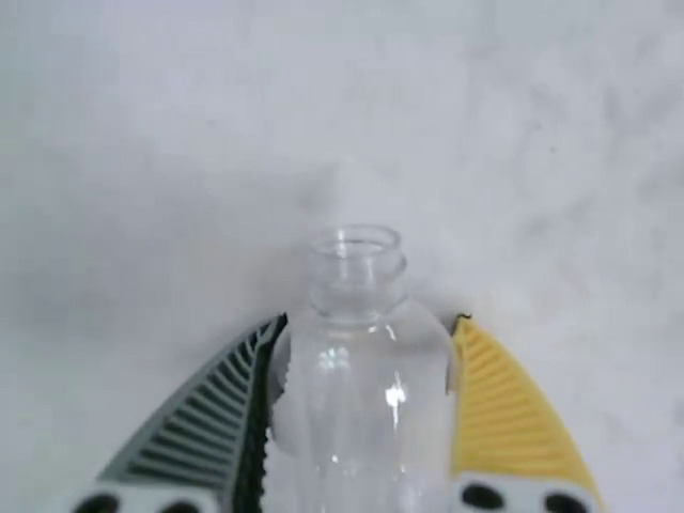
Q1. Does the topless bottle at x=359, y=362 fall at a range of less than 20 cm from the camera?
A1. Yes

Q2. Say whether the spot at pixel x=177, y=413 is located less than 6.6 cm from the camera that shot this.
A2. No

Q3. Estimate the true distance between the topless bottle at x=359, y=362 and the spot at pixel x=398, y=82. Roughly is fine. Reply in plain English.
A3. approx 6 cm

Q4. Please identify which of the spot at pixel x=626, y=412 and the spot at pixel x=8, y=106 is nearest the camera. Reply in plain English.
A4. Looks like the spot at pixel x=8, y=106.

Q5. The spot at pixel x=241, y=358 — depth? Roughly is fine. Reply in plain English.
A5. It's about 11 cm away.

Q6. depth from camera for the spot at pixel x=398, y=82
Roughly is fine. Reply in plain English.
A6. I'd say 10 cm.

